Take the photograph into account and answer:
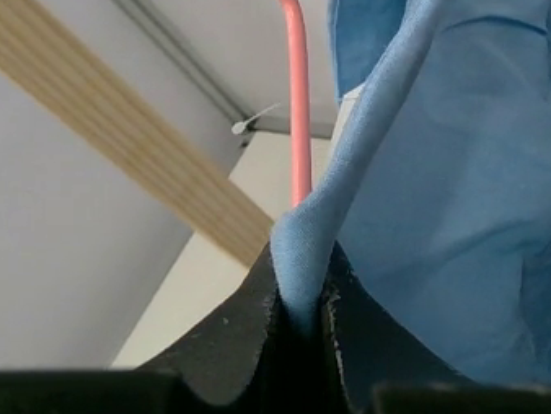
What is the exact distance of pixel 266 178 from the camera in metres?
0.907

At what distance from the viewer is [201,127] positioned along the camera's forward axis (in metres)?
0.991

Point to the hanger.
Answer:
(300, 74)

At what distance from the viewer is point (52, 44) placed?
0.396 meters

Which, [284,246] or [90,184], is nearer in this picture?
[284,246]

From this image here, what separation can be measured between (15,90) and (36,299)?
27.3 cm

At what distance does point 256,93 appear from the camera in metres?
0.949

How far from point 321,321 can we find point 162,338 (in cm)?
77.9

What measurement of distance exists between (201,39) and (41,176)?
281 mm

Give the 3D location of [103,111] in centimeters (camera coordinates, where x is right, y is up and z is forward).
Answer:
(-11.3, 6.4, 42.7)

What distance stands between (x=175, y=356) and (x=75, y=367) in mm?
908

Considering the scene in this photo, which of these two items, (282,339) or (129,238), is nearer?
(282,339)

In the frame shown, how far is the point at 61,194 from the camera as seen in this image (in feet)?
2.829

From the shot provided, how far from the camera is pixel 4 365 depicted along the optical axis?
2.813 ft

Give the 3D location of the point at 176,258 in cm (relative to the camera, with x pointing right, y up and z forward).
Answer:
(-14.2, -7.3, 95.4)

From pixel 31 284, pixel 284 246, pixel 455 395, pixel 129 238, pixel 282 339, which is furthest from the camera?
pixel 129 238

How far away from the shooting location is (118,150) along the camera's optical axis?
442mm

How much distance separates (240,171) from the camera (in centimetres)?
94.9
